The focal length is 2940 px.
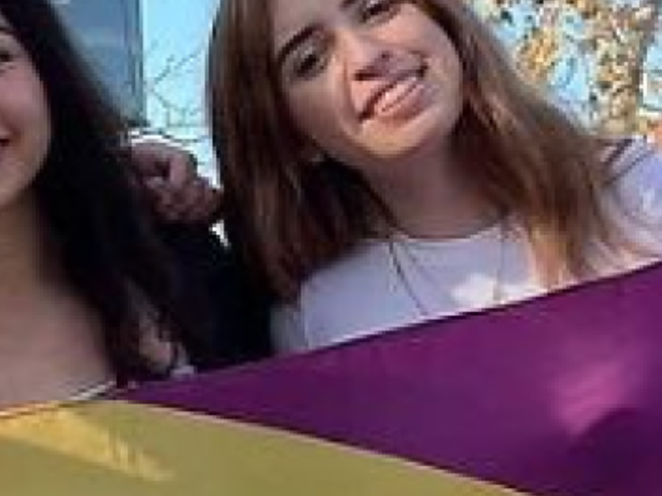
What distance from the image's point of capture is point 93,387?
3562 millimetres

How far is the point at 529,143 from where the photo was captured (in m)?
3.85

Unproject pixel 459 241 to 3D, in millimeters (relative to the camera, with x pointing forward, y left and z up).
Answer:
(3903, -171, 9)

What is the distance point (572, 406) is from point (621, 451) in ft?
0.26

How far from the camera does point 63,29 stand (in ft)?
12.1

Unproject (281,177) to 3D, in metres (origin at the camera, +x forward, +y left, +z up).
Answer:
(3.88, 0.07, 0.09)

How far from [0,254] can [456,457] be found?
1.98ft

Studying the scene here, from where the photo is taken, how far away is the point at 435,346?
11.6ft

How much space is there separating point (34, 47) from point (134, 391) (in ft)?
1.55

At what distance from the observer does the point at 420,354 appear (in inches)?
139

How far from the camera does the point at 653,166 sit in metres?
4.01

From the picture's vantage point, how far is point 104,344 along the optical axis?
3.59 metres

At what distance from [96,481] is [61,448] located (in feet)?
0.19

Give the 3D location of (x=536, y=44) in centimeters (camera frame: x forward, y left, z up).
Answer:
(1283, -90, 89)

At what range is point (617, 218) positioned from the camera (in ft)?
12.8

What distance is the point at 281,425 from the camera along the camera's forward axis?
346 cm
